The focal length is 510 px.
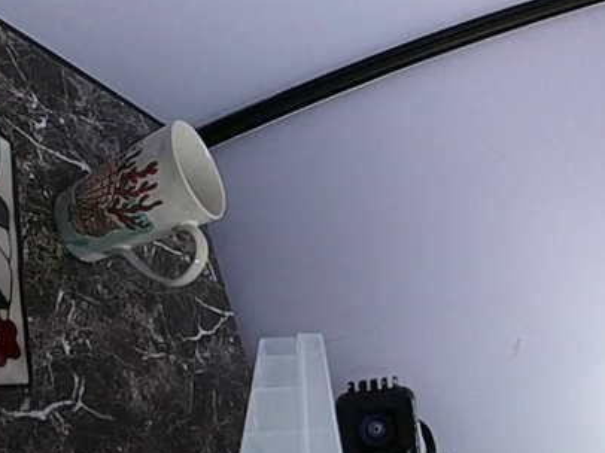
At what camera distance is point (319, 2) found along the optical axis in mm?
650

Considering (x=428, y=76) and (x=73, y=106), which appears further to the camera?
(x=428, y=76)

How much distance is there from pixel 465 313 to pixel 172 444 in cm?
48.3

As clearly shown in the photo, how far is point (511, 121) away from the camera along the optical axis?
0.784 meters

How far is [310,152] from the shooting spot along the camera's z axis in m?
0.862

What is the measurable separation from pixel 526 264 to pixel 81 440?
65.9 cm

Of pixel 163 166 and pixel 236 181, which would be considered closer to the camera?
pixel 163 166

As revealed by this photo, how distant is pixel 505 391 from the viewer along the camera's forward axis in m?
0.714

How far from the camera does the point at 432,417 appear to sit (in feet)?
2.414

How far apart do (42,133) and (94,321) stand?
191mm

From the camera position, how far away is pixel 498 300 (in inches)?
29.22

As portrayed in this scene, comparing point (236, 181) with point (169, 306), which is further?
point (236, 181)

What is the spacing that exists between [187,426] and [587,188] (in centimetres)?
68.1

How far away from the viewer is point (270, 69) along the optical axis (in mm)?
778

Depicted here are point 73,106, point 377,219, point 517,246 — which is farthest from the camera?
point 377,219

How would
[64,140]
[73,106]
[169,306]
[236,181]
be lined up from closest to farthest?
[64,140] → [73,106] → [169,306] → [236,181]

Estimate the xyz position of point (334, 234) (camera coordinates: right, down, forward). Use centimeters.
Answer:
(5.2, 1.3, 82.7)

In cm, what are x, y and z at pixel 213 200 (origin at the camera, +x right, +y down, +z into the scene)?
(-8.0, -2.4, 45.9)

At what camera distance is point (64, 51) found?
0.555 m

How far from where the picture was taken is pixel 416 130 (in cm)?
82.2

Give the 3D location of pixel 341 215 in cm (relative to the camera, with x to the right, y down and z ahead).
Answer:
(6.4, -1.8, 83.0)

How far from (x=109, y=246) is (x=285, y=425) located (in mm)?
362

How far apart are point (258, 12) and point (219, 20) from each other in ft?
0.170
